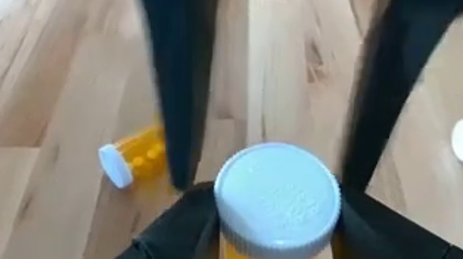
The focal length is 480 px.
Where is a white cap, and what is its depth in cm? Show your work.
Position in the image: (276, 192)
Edge pixels: (217, 203), (339, 203)
Size in the image = 339 − 217 = 122 px
Actual size ≈ 2.4 cm
Distance from the camera = focal length × actual size / size in the image = 480 × 2.4 / 122 = 9.4 cm
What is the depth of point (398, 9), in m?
0.115
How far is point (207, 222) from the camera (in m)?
0.083
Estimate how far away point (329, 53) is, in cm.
38.0
